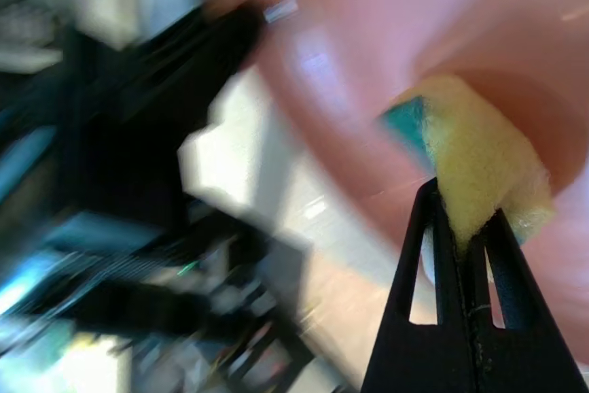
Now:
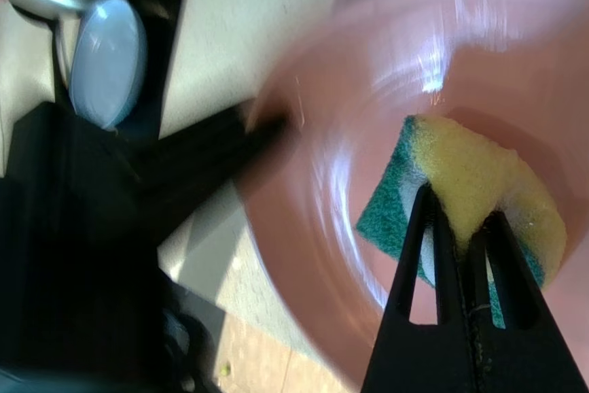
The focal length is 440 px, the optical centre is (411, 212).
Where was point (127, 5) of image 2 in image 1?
out of view
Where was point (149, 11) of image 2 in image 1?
out of view
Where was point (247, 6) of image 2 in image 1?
out of view
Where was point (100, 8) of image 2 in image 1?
out of view
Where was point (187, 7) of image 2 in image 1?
out of view
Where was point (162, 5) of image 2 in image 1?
out of view
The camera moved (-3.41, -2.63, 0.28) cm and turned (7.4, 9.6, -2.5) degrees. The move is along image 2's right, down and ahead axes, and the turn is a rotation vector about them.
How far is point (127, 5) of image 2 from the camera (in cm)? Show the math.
In image 1: out of view, so can't triangulate
Estimated depth: about 62.5 cm
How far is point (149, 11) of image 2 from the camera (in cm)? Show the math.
In image 1: out of view, so can't triangulate
Estimated depth: about 65.0 cm
